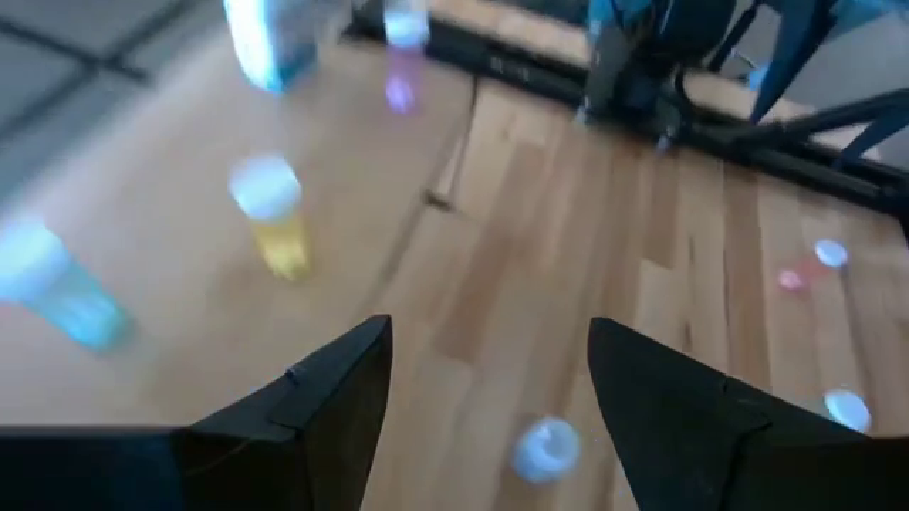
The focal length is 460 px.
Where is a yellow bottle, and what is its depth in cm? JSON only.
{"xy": [266, 190], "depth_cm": 19.8}
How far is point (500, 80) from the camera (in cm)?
59.7
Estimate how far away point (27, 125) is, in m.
1.45
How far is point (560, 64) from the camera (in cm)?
60.5
